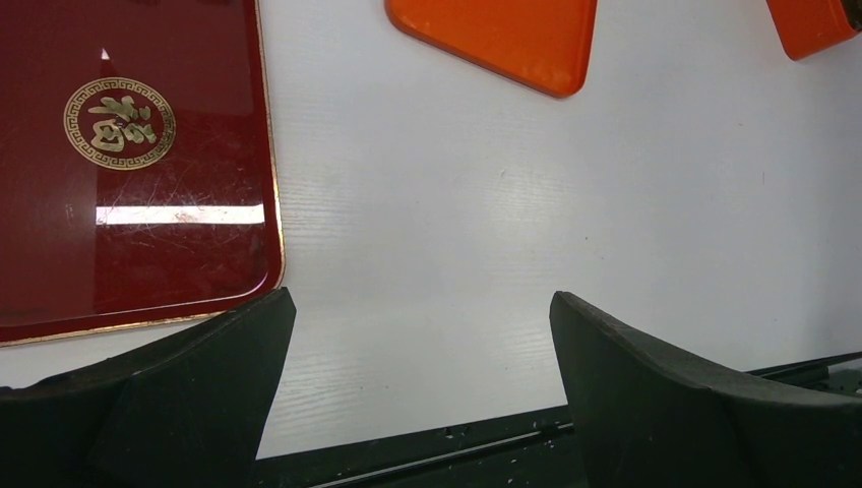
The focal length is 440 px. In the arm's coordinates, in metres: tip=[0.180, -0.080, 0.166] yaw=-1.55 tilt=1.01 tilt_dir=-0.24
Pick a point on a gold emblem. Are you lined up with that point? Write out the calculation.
Gold emblem: pixel (118, 117)
Spot straight below the gripper: (339, 288)
Offset right in the image ~ -0.132 m
Offset up in the image ~ 0.100 m
Image right, in the arm's axes = (cos(yaw), sin(yaw)) = (cos(-1.55), sin(-1.55)) = (0.021, -1.000)
Image up, in the arm's axes = (-sin(yaw), cos(yaw)) = (1.000, 0.021)
Move = offset right * image right + offset up * image up = -0.132 * (0.021, -1.000) + 0.100 * (1.000, 0.021) = (0.097, 0.134) m
New position = tip + move = (0.180, -0.080) + (0.097, 0.134) = (0.277, 0.054) m
Distance to move = sqrt(0.097**2 + 0.134**2) = 0.165 m
Lined up (within 0.02 m)? 0.165 >= 0.02, so no
